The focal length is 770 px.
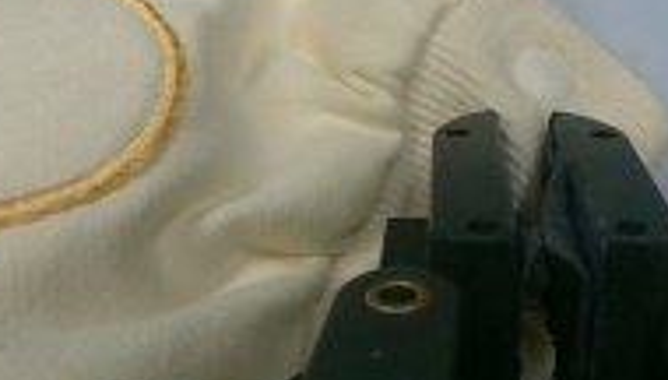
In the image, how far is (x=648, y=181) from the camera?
83 millimetres

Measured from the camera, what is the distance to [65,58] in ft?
0.352

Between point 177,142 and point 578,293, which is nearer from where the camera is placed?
point 578,293

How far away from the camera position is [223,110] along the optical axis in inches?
4.18

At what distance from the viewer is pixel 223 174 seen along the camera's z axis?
10.4 centimetres

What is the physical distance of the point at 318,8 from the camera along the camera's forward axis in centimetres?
11.4

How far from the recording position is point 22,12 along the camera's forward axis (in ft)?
0.368

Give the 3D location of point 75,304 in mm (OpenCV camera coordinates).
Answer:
(-30, 14, 97)

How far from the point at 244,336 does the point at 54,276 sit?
23 millimetres

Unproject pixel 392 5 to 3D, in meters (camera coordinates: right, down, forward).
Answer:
(0.009, -0.026, 0.108)

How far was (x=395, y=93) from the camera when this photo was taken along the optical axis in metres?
0.105

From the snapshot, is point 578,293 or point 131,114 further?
point 131,114

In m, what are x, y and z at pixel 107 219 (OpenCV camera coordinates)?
(-0.027, 0.004, 0.097)

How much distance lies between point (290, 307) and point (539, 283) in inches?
1.28

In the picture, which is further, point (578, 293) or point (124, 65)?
point (124, 65)

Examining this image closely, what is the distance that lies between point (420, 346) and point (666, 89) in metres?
0.077

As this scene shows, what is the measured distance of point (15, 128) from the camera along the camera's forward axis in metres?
0.103

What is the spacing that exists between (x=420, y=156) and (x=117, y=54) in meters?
0.042

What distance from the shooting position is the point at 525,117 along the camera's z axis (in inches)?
4.03

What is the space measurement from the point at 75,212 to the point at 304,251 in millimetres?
28
